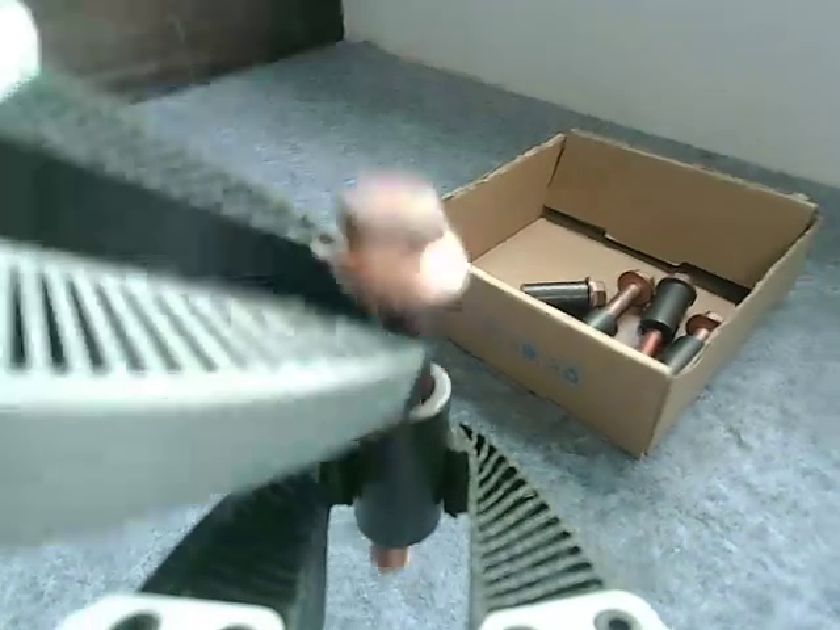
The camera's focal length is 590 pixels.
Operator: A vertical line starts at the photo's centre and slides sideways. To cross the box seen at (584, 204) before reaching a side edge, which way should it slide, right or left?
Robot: right
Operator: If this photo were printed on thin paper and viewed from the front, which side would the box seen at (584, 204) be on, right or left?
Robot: right
